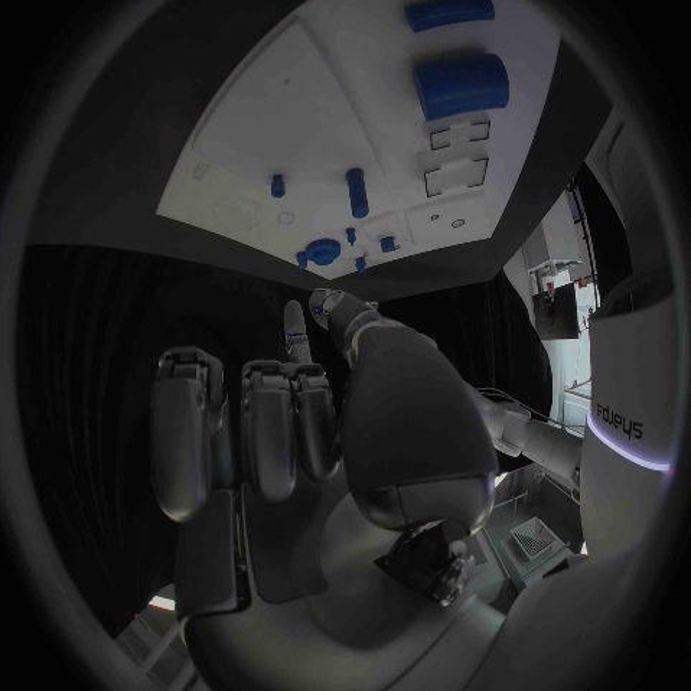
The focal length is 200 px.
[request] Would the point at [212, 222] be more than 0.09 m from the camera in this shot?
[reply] yes
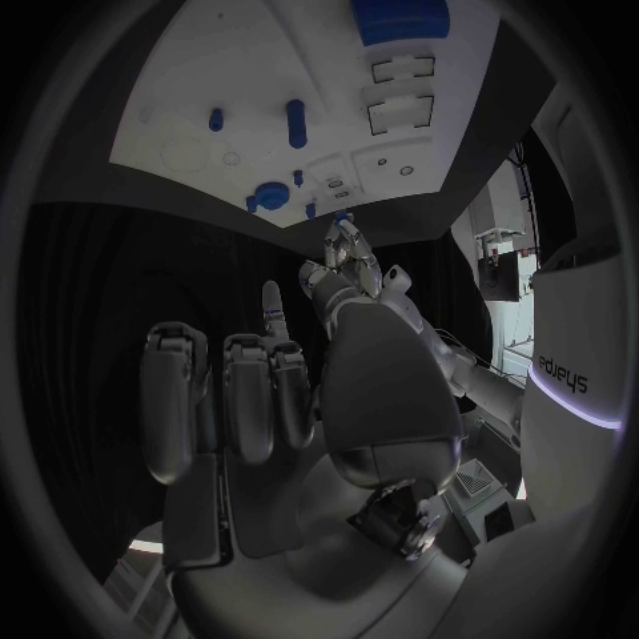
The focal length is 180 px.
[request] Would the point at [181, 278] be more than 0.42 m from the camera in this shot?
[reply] yes
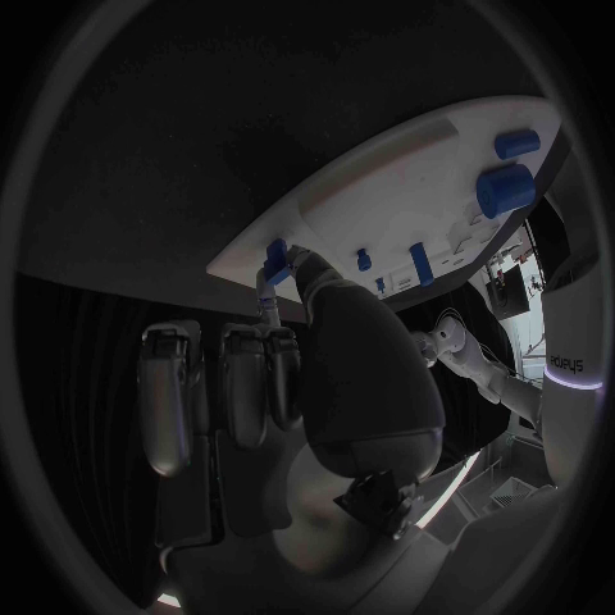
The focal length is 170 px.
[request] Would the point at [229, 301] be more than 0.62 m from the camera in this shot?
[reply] no
